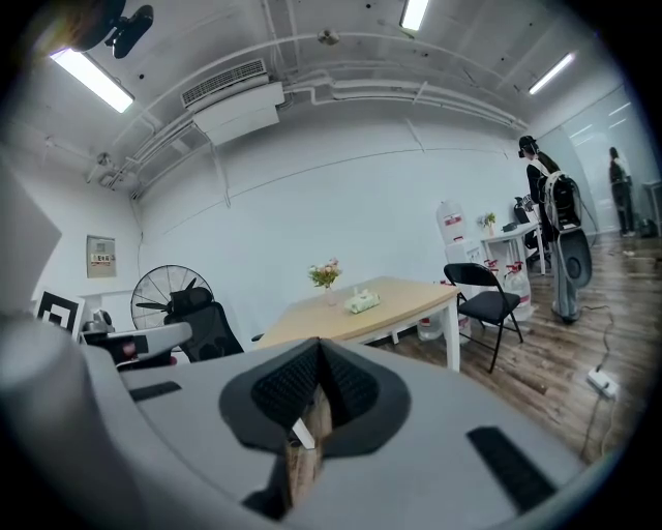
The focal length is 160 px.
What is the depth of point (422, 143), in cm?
157.2
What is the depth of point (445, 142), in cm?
156.6
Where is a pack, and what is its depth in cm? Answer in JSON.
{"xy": [362, 303], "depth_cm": 73.1}
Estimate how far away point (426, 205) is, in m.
1.554
